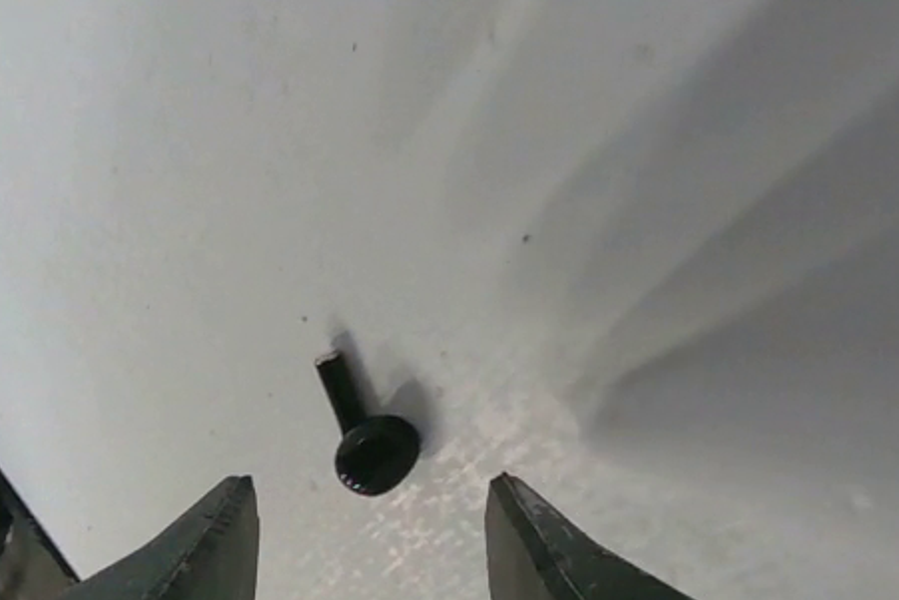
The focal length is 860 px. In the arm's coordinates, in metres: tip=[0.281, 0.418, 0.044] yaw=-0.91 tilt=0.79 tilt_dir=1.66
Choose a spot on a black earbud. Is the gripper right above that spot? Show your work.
Black earbud: at (377, 453)
Spot straight below the gripper: (460, 432)
Gap right in the picture ≈ -0.015 m
Gap up in the picture ≈ -0.008 m
Picture right, in the arm's axes = (cos(yaw), sin(yaw)) = (cos(-0.91), sin(-0.91)) = (0.614, -0.790)
Picture up, in the arm's axes = (-sin(yaw), cos(yaw)) = (0.790, 0.614)
Move = gap right × picture right + gap up × picture up = -0.015 × (0.614, -0.790) + (-0.008) × (0.790, 0.614) = (-0.016, 0.007) m
New position = tip + move = (0.281, 0.418) + (-0.016, 0.007) = (0.265, 0.425) m
Length of the move = √((-0.016)² + 0.007²) = 0.017 m
Lined up (within 0.02 m)? 0.017 < 0.02, so yes
